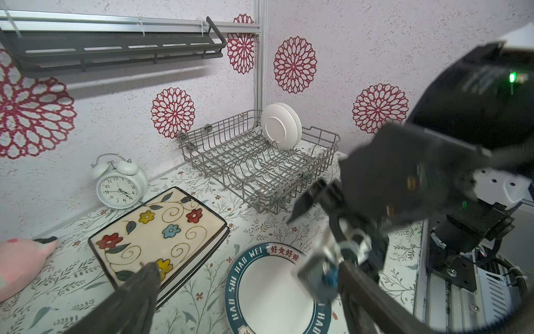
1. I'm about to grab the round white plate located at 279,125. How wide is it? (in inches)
I'd say 7.0 inches.
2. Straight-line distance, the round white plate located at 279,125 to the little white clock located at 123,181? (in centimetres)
Around 53.2 centimetres.
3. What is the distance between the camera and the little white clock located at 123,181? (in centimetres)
It's 49.1 centimetres away.
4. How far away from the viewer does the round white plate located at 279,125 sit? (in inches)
Estimated at 28.5 inches.
